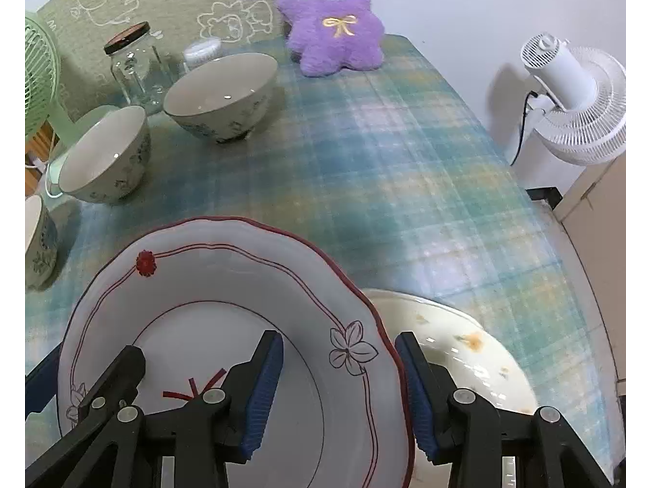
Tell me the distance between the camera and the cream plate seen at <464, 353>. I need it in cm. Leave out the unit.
14.5
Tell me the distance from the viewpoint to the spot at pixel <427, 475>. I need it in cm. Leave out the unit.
13.1
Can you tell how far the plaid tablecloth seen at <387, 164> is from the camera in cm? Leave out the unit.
28.0
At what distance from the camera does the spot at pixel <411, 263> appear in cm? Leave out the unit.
22.9
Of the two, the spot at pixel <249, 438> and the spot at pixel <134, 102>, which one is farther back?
spot at pixel <134, 102>
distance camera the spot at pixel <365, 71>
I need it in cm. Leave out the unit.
37.2
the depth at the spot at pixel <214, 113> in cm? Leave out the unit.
23.7
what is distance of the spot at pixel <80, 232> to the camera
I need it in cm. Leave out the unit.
27.7
